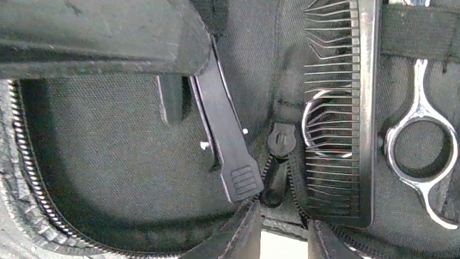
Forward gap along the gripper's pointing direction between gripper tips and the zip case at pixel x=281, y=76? about 3.1 centimetres
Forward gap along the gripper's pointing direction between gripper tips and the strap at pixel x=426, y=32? about 2.8 centimetres
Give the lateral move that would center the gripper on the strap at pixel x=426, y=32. right by 4.7 centimetres
